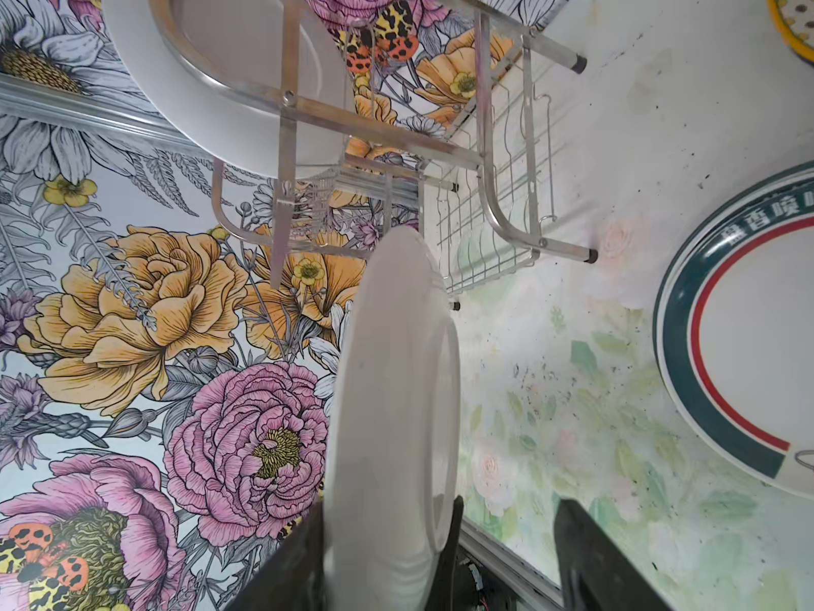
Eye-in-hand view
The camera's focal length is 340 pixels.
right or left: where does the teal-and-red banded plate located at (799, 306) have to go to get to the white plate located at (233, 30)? Left.
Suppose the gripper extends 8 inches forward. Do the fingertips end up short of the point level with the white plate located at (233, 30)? Yes.
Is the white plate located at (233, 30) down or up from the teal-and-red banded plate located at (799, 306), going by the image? Up.
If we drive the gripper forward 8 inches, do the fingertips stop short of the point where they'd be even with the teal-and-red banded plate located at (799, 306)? No.
